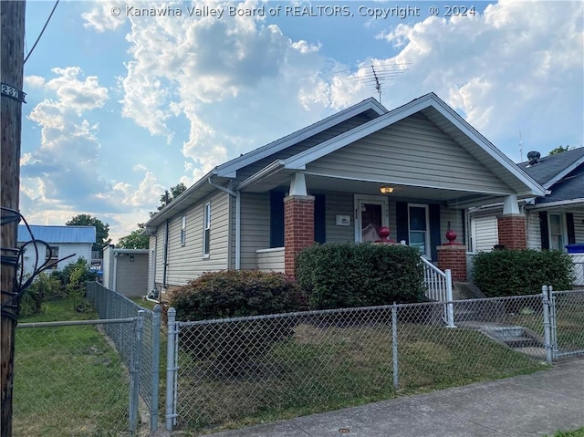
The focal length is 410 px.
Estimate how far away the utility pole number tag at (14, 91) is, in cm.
257.8
